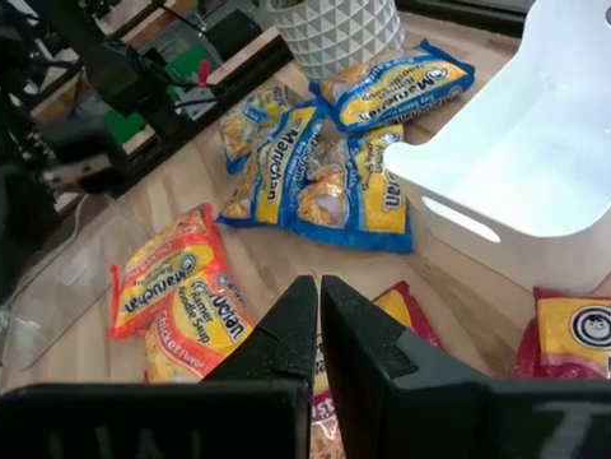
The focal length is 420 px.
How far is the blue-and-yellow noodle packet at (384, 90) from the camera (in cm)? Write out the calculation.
Real size ≈ 13.3 cm
Edges: (331, 114), (457, 60)
Size in pixels = √((457 - 331)² + (114 - 60)²) = 137 px
Depth = focal length × real size / size in pixels = 420 × 13.3 / 137 = 40.8 cm
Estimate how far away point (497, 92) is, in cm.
31.2
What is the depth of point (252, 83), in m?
0.657
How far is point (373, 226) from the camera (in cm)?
33.3
